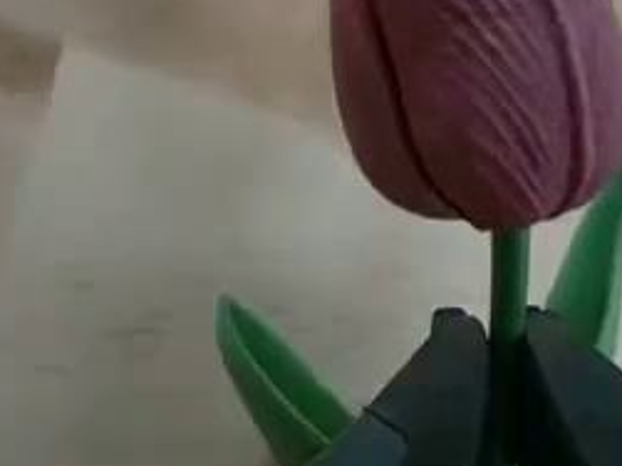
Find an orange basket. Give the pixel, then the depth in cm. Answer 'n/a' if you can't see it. n/a
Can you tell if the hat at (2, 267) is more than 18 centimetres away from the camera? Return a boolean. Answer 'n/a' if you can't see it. n/a
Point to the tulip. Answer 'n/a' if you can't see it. (477, 11)
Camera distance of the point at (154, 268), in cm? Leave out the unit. 12.1
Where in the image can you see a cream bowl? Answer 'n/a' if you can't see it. n/a
